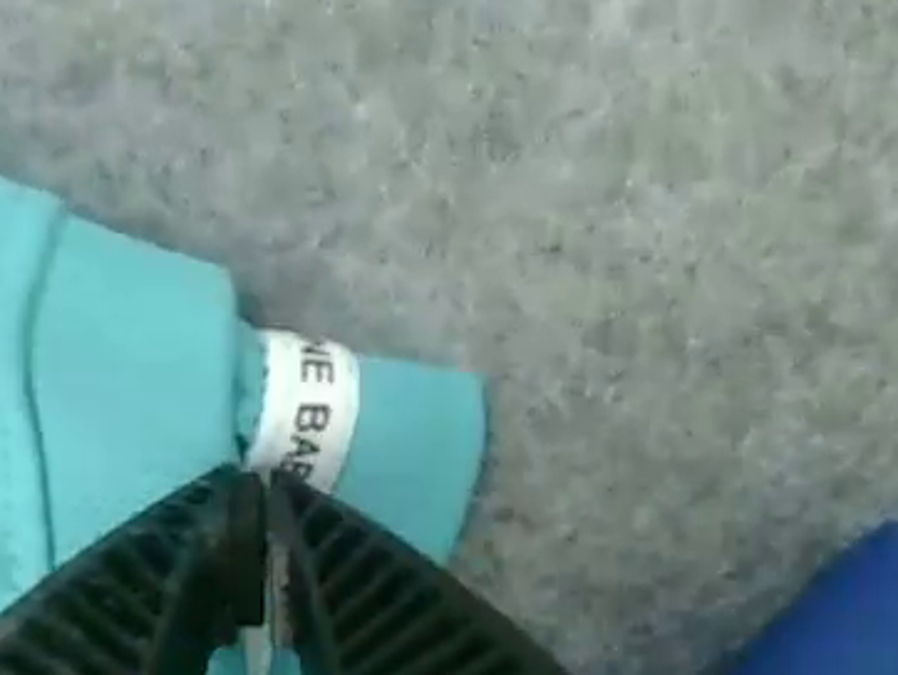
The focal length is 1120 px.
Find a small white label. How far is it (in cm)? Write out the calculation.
Pixel: (316, 378)
Endpoints: (296, 476), (315, 341)
Span in pixels = √((315 − 296)² + (476 − 341)²) = 136 px
True span ≈ 1.6 cm
Depth = focal length × true span ÷ span in pixels = 1120 × 1.6 ÷ 136 = 13.2 cm
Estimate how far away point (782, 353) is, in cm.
12.9
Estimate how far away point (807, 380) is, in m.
0.130
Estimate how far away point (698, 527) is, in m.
0.134
